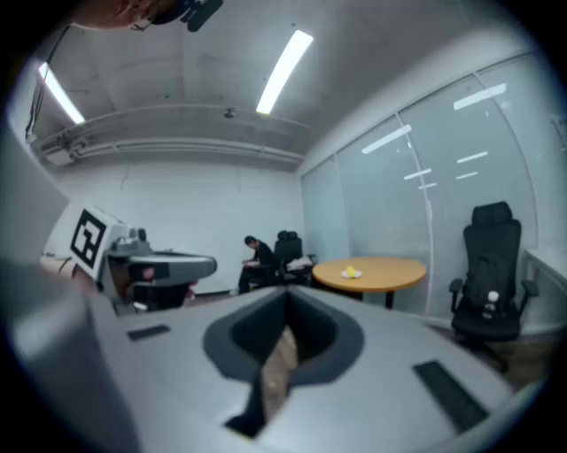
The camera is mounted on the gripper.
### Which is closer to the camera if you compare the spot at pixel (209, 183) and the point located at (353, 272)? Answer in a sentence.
That's the point located at (353, 272).

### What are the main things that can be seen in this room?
There is a round wooden table, black office chairs, a seated person, frosted glass panels, ceiling lights and some robotic equipment.

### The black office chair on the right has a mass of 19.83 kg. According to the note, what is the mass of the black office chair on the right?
The chair has a mass of 19.83 kg.

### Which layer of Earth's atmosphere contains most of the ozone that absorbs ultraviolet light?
Most of that ozone is found in the stratosphere.

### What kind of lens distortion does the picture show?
Strong wide-angle fisheye distortion with dark corners.

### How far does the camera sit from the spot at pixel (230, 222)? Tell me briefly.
Somewhere near 2.57 m.

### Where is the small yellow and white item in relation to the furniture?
It is on top of the round wooden table.

